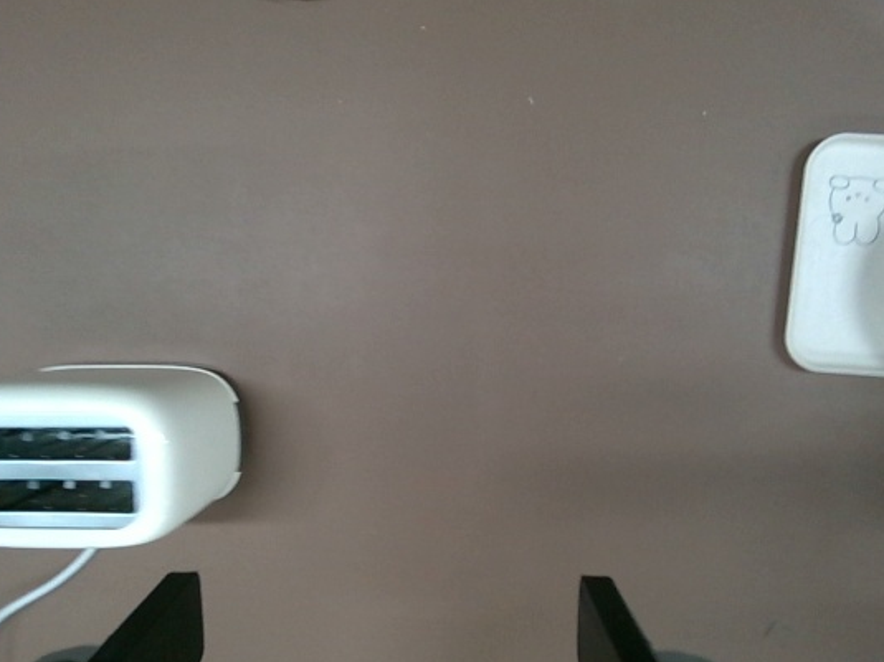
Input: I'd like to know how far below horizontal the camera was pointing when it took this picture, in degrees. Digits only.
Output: 88
